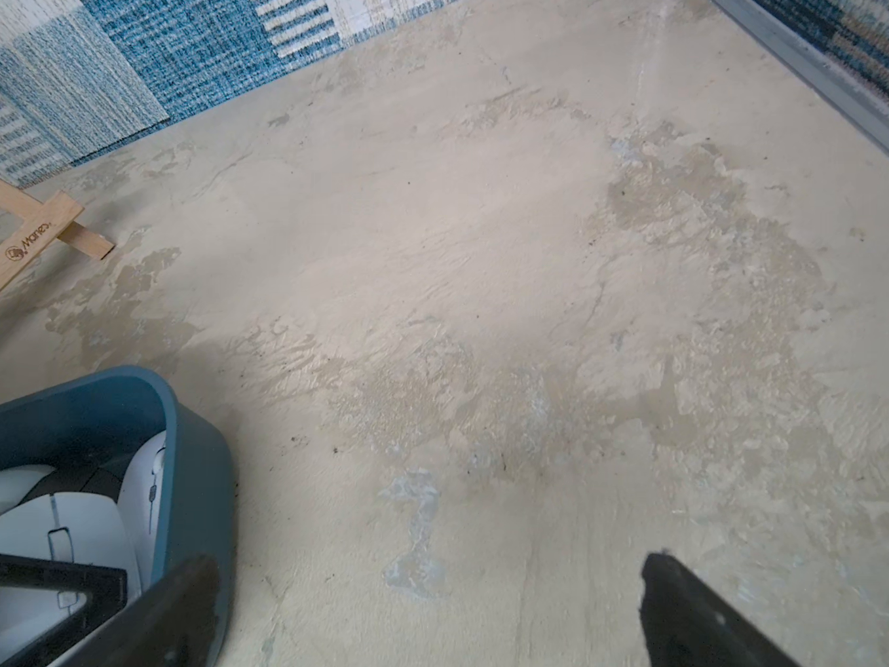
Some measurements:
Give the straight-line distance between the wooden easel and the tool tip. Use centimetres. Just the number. 41.4
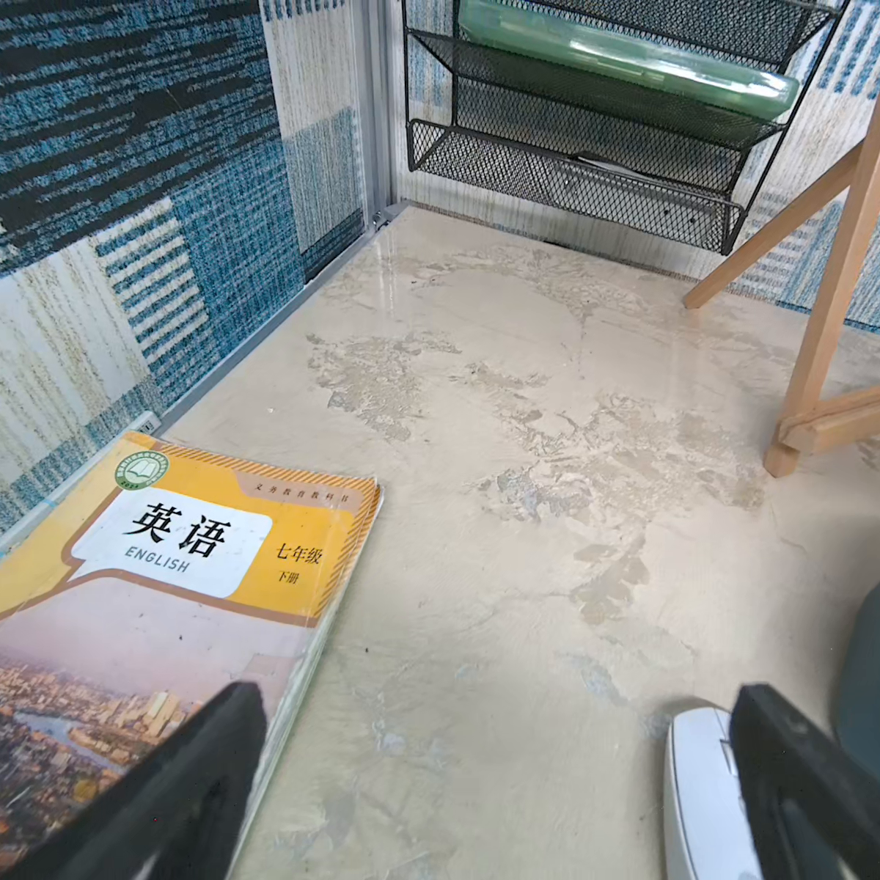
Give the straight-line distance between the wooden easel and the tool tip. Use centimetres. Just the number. 32.1
